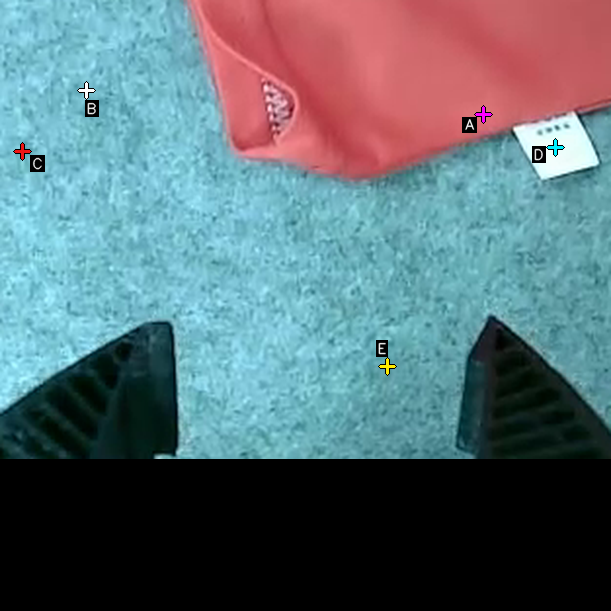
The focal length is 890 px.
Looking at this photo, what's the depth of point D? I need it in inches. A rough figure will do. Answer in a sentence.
The camera is 9 inches from point D.

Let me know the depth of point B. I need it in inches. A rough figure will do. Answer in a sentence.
The camera is 8 inches from point B.

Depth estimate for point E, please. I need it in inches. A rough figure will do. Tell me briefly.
Somewhere near 10 inches.

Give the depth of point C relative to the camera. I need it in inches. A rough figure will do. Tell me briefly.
8 inches or so.

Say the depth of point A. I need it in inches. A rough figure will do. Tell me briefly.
Roughly 9 inches from the viewpoint.

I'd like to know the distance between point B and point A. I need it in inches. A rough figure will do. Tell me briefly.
Just about 4 inches.

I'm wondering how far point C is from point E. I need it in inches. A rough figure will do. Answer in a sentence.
I get 4 inches.

